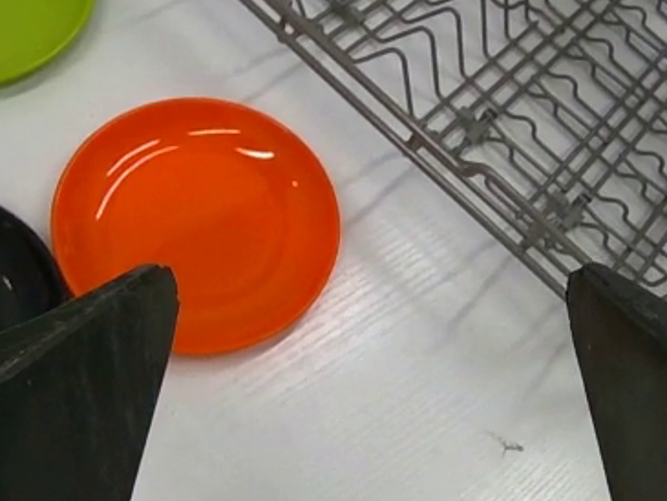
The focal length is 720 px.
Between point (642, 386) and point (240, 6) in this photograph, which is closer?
point (642, 386)

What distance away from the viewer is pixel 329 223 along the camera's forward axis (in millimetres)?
410

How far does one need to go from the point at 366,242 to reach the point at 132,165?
0.14m

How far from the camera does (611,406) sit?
12.3cm

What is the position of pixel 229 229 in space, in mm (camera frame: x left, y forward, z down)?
(57, 406, -12)

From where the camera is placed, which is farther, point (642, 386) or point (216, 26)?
point (216, 26)

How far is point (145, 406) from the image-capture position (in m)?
0.14

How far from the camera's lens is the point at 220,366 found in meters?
0.38

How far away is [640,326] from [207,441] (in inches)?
11.58

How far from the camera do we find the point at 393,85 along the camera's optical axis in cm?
47.4

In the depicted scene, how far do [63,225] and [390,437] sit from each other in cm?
20.2

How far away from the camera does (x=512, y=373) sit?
0.42m

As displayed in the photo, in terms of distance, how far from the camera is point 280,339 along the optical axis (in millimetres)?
394

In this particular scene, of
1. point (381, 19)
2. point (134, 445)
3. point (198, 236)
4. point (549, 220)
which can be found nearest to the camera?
point (134, 445)

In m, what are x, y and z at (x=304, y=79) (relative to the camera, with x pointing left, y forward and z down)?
(0.019, 0.461, -0.111)

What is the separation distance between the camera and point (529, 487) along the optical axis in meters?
0.39

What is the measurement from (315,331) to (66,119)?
185mm

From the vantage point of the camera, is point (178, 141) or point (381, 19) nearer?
point (178, 141)

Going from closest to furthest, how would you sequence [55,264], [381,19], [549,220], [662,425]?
[662,425], [55,264], [549,220], [381,19]

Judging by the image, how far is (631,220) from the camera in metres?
0.47

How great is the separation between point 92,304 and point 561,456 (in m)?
0.35

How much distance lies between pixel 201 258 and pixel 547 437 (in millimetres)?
218

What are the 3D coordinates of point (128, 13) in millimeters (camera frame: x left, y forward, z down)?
(128, 449, -148)
